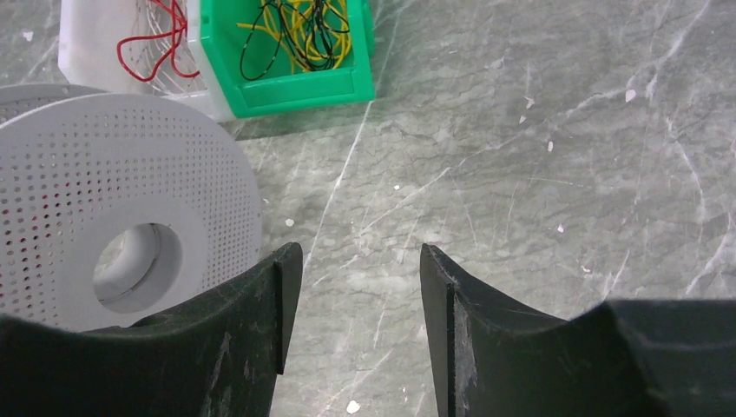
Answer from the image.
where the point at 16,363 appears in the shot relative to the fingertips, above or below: Below
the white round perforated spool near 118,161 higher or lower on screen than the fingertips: Higher
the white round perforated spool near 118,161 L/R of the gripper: Left
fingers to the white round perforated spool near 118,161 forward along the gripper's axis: 62 millimetres
